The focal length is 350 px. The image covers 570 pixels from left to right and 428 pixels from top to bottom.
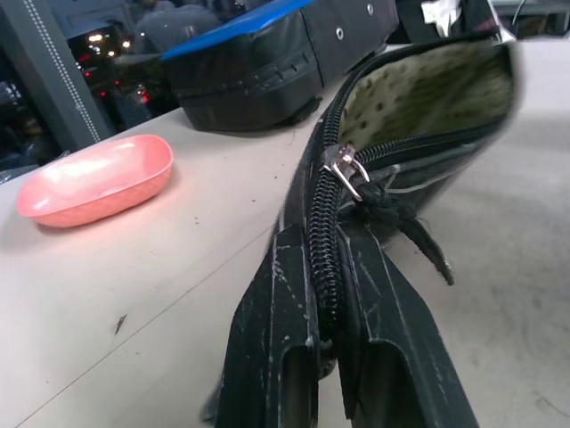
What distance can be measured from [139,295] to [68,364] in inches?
2.22

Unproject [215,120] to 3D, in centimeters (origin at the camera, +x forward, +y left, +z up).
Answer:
(46.2, 9.3, 12.6)

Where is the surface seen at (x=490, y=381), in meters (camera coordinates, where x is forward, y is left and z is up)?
(0.150, -0.088, -0.071)

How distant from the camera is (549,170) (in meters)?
0.262

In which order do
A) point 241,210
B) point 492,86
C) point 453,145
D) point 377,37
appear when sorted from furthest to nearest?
point 377,37
point 241,210
point 492,86
point 453,145

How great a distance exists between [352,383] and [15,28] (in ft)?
2.726

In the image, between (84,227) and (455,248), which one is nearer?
(455,248)

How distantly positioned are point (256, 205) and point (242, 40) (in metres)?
0.192

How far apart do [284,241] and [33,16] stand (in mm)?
790

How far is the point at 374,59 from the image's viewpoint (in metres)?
0.134

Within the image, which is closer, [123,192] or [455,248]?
[455,248]

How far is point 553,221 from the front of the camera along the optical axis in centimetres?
22.0

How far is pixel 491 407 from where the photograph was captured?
141 mm

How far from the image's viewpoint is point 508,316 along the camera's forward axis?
6.80 inches

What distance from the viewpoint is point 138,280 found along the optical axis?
25.5 centimetres

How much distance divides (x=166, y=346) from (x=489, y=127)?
19.2 centimetres

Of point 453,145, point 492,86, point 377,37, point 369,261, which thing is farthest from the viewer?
point 377,37

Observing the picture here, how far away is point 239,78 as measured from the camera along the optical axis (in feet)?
1.295

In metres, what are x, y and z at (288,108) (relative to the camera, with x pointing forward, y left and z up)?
(0.416, -0.002, 0.128)

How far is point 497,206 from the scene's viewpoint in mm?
242

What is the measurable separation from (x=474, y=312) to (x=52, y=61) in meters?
0.801

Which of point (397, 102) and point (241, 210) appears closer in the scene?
point (397, 102)

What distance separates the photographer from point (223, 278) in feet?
0.784
